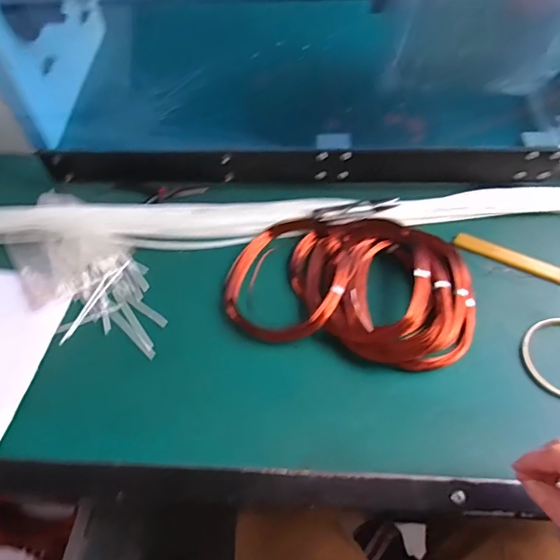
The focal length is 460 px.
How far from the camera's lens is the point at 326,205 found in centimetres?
54.6

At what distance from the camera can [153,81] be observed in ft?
2.19

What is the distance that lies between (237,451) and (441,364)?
0.22m

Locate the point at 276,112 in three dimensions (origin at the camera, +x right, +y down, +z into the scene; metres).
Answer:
(-0.007, -0.225, 0.636)

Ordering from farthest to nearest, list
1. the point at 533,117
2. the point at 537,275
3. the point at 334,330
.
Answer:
1. the point at 533,117
2. the point at 537,275
3. the point at 334,330

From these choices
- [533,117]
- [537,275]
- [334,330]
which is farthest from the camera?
[533,117]

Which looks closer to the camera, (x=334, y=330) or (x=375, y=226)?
(x=334, y=330)

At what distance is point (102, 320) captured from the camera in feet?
1.57

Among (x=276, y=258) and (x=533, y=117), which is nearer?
(x=276, y=258)

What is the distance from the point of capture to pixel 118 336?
1.536ft

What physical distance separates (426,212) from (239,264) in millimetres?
225

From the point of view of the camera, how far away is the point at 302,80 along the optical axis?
2.056ft

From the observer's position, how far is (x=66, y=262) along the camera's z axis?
516mm

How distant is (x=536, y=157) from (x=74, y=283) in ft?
1.75

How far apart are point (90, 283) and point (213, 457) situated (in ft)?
0.76

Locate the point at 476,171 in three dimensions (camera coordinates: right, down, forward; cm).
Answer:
(23.3, -12.6, 56.3)

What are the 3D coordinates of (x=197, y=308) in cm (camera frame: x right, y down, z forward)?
(-9.0, 3.3, 48.5)

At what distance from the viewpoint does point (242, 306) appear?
0.48 metres

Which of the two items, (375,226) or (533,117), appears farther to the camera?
(533,117)

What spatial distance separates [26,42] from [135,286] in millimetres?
335

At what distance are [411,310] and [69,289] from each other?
1.201ft

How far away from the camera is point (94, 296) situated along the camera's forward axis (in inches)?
19.46

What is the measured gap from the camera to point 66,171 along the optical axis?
1.845 feet
